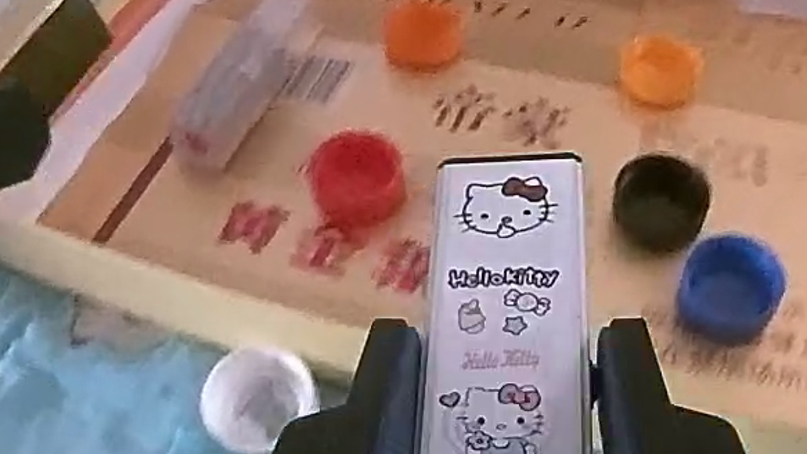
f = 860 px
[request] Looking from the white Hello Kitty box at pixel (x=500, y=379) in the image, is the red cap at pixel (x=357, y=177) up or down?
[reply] up
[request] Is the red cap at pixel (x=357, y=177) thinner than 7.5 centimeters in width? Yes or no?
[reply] yes
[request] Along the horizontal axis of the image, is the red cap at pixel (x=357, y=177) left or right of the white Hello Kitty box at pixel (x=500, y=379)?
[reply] left
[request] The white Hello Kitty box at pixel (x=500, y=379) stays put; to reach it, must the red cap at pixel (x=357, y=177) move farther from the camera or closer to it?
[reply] closer
